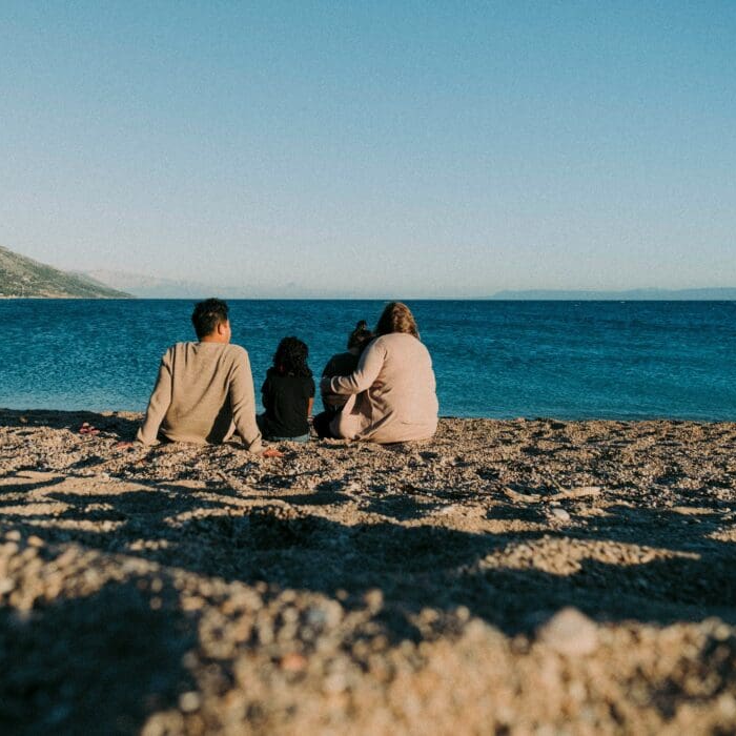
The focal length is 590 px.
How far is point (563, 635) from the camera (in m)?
1.640
